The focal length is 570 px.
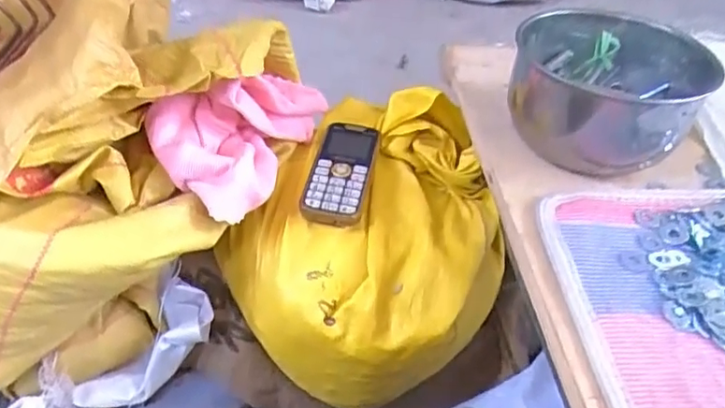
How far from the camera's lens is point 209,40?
534 millimetres

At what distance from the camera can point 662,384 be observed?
35.5 cm

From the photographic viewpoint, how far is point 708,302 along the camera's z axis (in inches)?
15.73

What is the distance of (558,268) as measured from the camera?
0.413 meters

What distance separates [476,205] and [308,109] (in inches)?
8.01

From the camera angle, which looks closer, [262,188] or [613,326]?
[613,326]

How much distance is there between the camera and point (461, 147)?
625 mm

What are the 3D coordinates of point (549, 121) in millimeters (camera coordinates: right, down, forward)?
(167, -74, 517)

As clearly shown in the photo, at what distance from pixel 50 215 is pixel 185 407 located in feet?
1.222

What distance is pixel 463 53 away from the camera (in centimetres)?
66.9

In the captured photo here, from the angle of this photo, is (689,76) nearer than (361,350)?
No

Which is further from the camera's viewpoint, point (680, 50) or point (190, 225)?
point (680, 50)

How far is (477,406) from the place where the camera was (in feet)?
1.777

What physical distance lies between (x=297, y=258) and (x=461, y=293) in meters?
0.147

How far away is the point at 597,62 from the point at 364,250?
0.315 meters

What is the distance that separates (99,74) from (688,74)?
524mm

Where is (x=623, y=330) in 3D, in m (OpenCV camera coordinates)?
(0.170, 0.083, 0.382)

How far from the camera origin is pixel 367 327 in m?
0.491

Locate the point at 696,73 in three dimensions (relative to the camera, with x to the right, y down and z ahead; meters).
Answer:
(0.311, -0.122, 0.542)

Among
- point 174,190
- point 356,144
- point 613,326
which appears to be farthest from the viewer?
point 356,144

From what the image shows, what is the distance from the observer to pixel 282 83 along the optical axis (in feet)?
1.942

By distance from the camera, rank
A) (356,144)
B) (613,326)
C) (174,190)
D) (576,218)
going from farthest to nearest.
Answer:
1. (356,144)
2. (174,190)
3. (576,218)
4. (613,326)

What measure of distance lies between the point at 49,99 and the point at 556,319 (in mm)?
399
